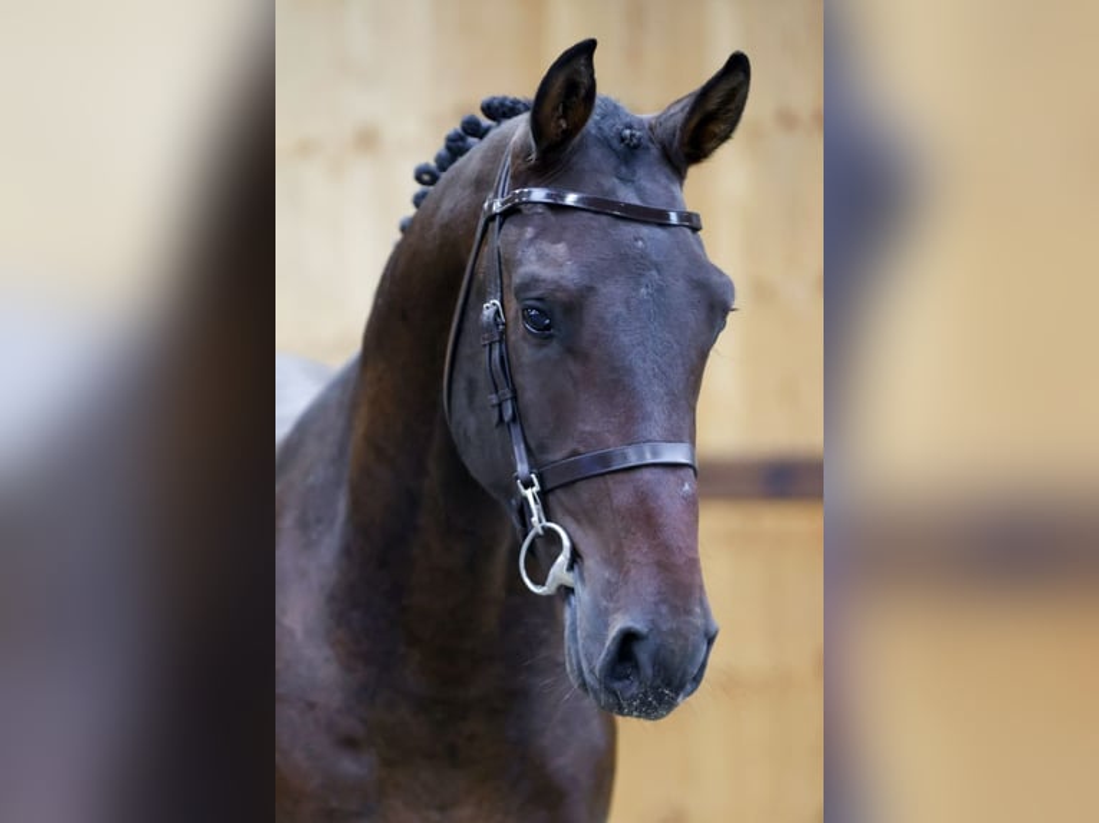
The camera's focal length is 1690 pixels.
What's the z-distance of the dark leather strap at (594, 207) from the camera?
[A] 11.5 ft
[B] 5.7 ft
B

